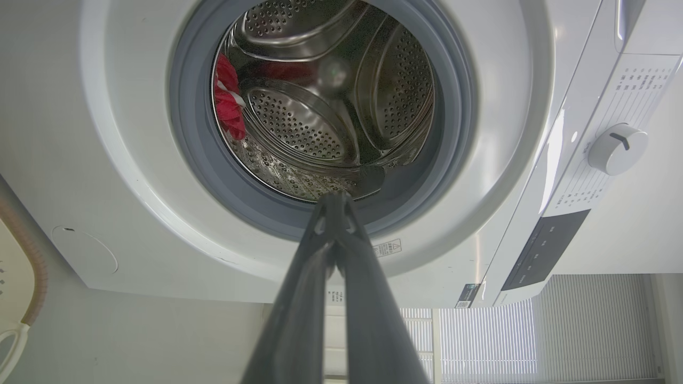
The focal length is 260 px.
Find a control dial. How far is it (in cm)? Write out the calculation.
Pixel: (617, 150)
Edges: (605, 172), (629, 126)
Size in the image = √((629 − 605)² + (172 − 126)²) = 52 px
Actual size ≈ 5.4 cm
Depth = focal length × actual size ÷ size in the image = 260 × 5.4 ÷ 52 = 27.0 cm
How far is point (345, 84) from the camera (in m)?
0.647
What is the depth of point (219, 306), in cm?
103.3
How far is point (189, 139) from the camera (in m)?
0.320
